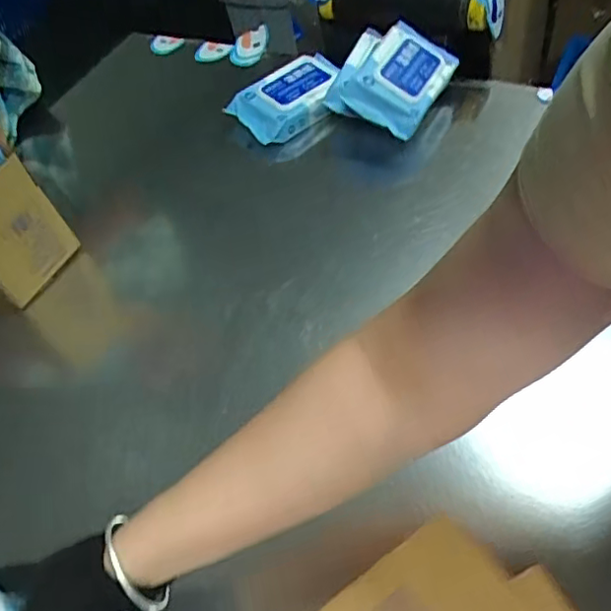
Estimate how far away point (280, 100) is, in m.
0.830
